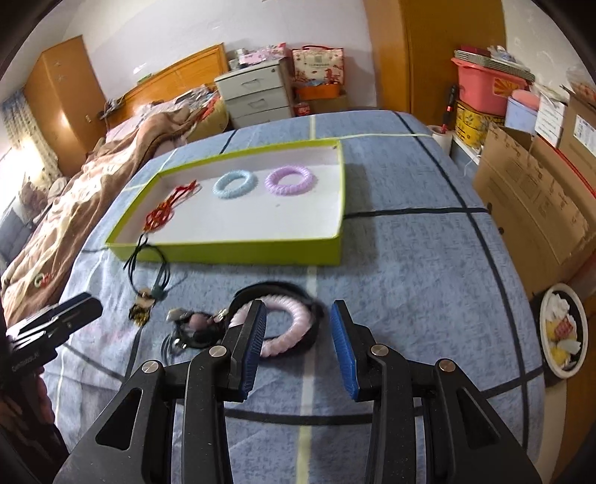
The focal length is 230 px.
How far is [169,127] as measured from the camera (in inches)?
34.30

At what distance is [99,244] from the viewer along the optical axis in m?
0.275

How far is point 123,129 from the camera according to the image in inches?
52.26

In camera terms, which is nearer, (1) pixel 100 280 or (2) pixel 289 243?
(2) pixel 289 243

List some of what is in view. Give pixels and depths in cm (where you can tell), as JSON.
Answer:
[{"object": "yellow-green tray", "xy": [224, 254], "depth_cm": 18.1}, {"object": "plate", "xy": [563, 335]}, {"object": "black cord necklace", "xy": [149, 268]}, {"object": "small bead trinket", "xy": [194, 324], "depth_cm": 15.0}, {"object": "red knot ornament", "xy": [168, 209], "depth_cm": 26.9}, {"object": "purple coil tie", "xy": [291, 181]}]

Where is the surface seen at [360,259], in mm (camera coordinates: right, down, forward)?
(50, 7, 173)

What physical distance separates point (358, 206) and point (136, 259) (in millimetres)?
250

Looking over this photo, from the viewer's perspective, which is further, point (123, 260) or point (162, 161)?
point (162, 161)

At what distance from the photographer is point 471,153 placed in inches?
26.40

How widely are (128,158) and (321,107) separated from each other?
1247 mm

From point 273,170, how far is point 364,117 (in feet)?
0.678

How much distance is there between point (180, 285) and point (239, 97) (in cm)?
134.1

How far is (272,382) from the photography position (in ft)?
0.420

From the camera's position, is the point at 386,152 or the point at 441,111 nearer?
the point at 386,152

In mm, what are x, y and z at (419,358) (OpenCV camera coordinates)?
(78, 68, 117)

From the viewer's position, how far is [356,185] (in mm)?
228

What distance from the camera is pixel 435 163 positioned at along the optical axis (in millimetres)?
229

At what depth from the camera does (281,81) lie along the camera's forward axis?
1.039 m
